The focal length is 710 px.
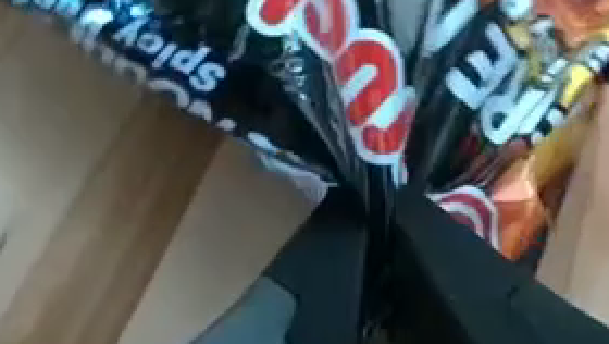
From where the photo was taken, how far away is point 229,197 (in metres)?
0.129

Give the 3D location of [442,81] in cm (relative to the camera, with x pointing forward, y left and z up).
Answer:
(11.1, -2.2, 1.5)

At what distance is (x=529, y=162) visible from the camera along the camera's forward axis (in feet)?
0.407

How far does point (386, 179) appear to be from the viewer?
9.8 centimetres

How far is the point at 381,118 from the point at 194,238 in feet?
0.142

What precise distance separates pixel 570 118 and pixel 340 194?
6.0 centimetres

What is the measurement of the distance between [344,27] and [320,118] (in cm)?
1.4

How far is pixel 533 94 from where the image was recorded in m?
0.128

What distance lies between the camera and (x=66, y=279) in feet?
0.364

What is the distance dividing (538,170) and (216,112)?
6.2cm

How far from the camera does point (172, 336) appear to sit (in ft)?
0.391

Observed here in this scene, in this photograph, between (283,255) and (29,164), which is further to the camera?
(29,164)

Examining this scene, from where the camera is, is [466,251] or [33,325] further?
[33,325]

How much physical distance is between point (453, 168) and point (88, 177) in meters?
0.059

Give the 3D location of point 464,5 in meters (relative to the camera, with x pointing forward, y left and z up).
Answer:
(0.117, -0.027, 0.028)

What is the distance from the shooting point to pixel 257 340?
63mm

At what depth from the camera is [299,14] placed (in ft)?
0.310

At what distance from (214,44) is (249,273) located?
0.168 feet

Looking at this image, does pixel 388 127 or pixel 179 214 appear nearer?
pixel 388 127

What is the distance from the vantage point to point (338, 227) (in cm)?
8.9

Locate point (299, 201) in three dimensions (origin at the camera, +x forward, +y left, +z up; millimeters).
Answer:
(137, 1, -5)
